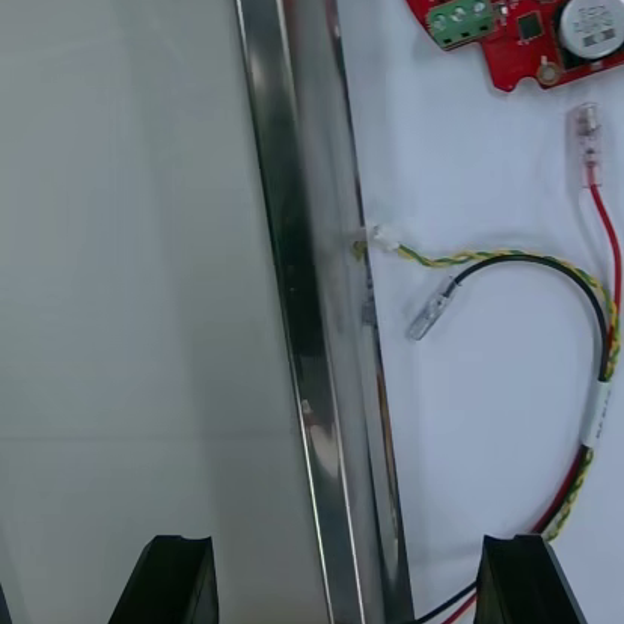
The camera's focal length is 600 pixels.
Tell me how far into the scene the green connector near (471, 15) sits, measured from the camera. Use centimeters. 15.8cm
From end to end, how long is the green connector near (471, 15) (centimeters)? 1.7cm
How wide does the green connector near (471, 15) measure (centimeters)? 1.1cm
